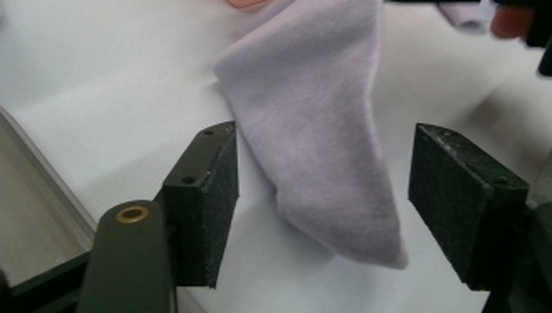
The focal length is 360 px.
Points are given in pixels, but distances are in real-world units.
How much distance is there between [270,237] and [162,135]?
5.8cm

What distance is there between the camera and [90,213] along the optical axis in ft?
0.397

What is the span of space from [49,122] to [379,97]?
0.156m

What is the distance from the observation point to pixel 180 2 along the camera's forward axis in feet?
0.624

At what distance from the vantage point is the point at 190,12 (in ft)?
0.618

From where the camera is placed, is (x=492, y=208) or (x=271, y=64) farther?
(x=271, y=64)

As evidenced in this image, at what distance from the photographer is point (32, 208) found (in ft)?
0.371

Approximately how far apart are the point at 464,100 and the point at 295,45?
0.468 feet

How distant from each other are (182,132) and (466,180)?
0.353 feet

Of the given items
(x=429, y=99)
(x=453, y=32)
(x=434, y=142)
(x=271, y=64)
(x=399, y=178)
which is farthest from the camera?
(x=453, y=32)

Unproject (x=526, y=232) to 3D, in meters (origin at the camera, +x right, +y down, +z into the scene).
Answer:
(0.048, 0.015, 0.068)

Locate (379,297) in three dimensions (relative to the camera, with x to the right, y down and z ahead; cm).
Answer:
(3.9, 5.3, 13.5)

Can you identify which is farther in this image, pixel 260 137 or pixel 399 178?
pixel 399 178

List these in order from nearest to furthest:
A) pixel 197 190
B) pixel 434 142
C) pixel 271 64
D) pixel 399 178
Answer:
pixel 197 190 < pixel 434 142 < pixel 271 64 < pixel 399 178

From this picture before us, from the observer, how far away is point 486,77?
0.243 metres

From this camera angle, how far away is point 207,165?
78mm

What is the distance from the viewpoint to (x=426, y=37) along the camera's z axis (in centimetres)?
24.9

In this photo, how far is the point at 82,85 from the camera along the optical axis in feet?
0.478

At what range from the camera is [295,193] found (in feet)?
0.432

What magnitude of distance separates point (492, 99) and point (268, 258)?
0.192m

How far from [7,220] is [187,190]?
0.075 m

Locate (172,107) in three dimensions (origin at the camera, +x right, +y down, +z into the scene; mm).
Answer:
(-44, -21, 153)

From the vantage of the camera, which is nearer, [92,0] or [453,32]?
[92,0]
